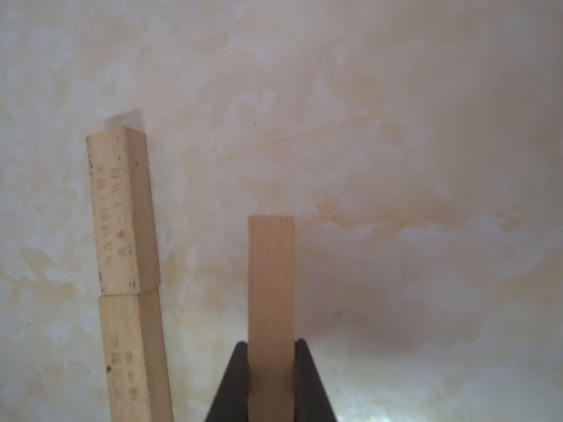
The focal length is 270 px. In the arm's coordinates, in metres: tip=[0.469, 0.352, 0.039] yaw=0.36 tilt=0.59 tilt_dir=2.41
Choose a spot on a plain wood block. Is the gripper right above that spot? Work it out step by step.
Plain wood block: at (118, 161)
Going straight down, the gripper lands at: (265, 357)
Gap right in the image ≈ -0.079 m
Gap up in the image ≈ 0.071 m
Image right, in the arm's axes = (cos(yaw), sin(yaw)) = (cos(0.36), sin(0.36)) = (0.936, 0.352)
Image up, in the arm's axes = (-sin(yaw), cos(yaw)) = (-0.352, 0.936)
Move = gap right × image right + gap up × image up = -0.079 × (0.936, 0.352) + 0.071 × (-0.352, 0.936) = (-0.099, 0.039) m
Goal = tip + move = (0.469, 0.352) + (-0.099, 0.039) = (0.370, 0.391) m
Length of the move = √((-0.099)² + 0.039²) = 0.106 m
Lined up (within 0.02 m)? 0.106 ≥ 0.02, so no
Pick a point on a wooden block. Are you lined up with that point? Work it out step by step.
Wooden block: at (273, 418)
Going straight down, the gripper lands at: (265, 357)
Gap right in the image ≈ 0.009 m
Gap up in the image ≈ -0.005 m
Image right, in the arm's axes = (cos(yaw), sin(yaw)) = (cos(0.36), sin(0.36)) = (0.936, 0.352)
Image up, in the arm's axes = (-sin(yaw), cos(yaw)) = (-0.352, 0.936)
Move = gap right × image right + gap up × image up = 0.009 × (0.936, 0.352) + (-0.005) × (-0.352, 0.936) = (0.010, -0.002) m
Goal = tip + move = (0.469, 0.352) + (0.010, -0.002) = (0.479, 0.350) m
Length of the move = √(0.010² + (-0.002)²) = 0.010 m
Lined up (within 0.02 m)? 0.010 < 0.02, so yes
